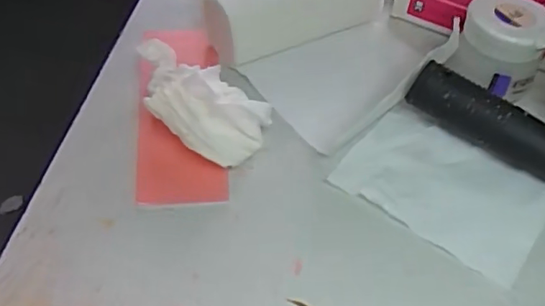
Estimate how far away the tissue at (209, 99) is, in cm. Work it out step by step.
Endpoints: (137, 47), (262, 144)
Real span ≈ 8.3 cm
Span in pixels = sqrt((262 - 137)^2 + (144 - 47)^2) = 158 px
Focal length ≈ 550 px
Depth = focal length * real span / span in pixels = 550 * 8.3 / 158 = 28.9 cm
